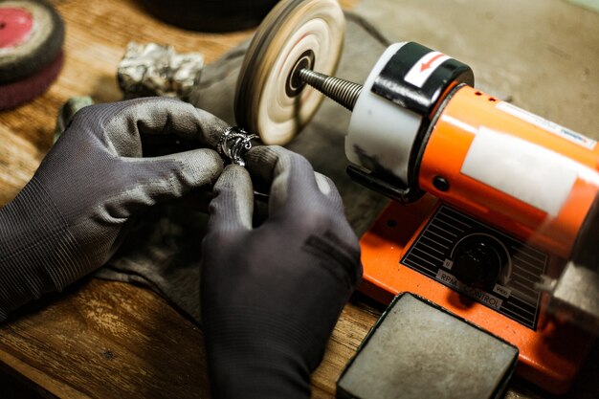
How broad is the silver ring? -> ~2.2 cm
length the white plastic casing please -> ~7.2 cm
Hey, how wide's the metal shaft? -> ~1.4 cm
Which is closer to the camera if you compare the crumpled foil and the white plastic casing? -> the white plastic casing
